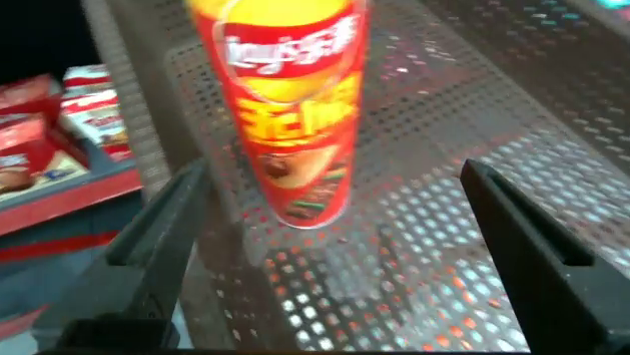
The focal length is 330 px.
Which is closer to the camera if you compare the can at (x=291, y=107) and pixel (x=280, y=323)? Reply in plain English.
For the can at (x=291, y=107) versus pixel (x=280, y=323), closer to the camera is the can at (x=291, y=107).
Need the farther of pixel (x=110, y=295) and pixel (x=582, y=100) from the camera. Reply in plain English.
Seen from the camera, of pixel (x=110, y=295) and pixel (x=582, y=100) the further one is pixel (x=582, y=100).
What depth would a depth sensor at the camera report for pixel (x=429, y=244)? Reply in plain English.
The estimated depth of pixel (x=429, y=244) from the camera is 243 millimeters.
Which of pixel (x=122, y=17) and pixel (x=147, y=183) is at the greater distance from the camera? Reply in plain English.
Given pixel (x=122, y=17) and pixel (x=147, y=183), the farther one from the lens is pixel (x=122, y=17).
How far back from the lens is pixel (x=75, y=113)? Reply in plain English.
The depth of pixel (x=75, y=113) is 492 millimeters.
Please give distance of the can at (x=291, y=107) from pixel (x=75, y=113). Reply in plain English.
In the real scene, the can at (x=291, y=107) and pixel (x=75, y=113) are separated by 506 millimeters, point to point.
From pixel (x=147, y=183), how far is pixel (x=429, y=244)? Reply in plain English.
The vector from pixel (x=147, y=183) to pixel (x=429, y=244) has a length of 195 millimeters.
